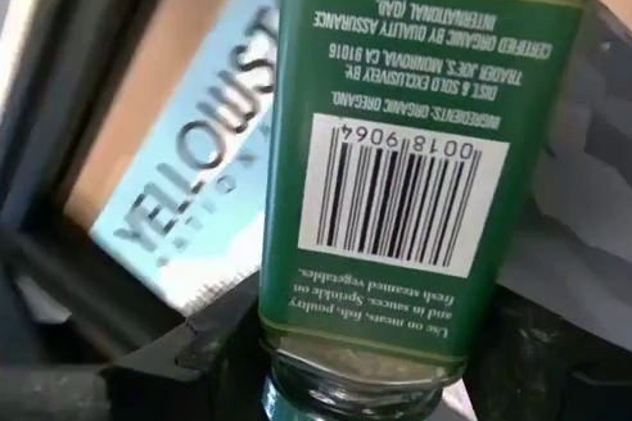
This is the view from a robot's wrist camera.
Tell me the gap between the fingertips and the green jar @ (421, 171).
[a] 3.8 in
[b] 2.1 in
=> [b] 2.1 in
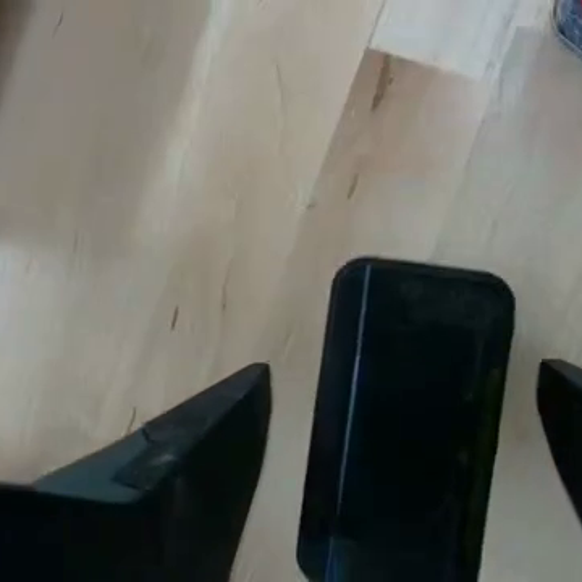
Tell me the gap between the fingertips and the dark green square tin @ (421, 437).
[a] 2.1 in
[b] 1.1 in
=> [b] 1.1 in
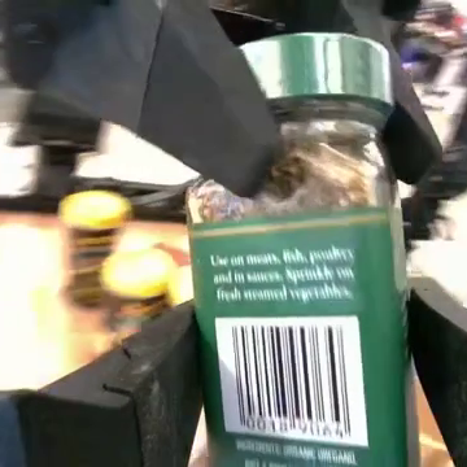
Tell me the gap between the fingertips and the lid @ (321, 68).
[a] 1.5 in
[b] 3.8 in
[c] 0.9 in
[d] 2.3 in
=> [d] 2.3 in
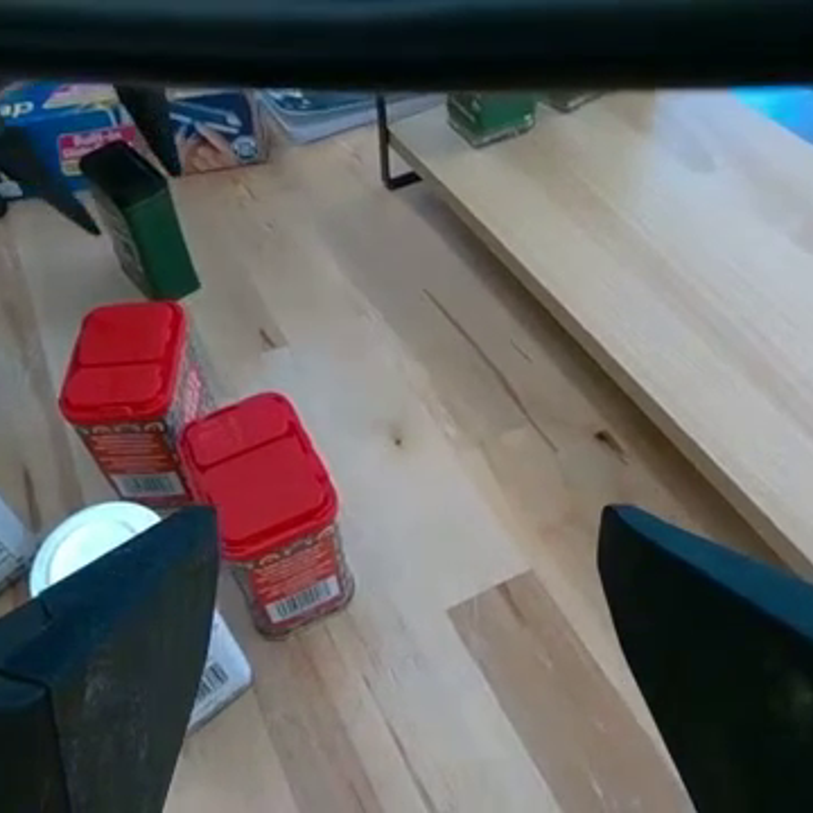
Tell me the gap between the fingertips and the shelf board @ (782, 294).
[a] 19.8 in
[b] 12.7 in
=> [b] 12.7 in
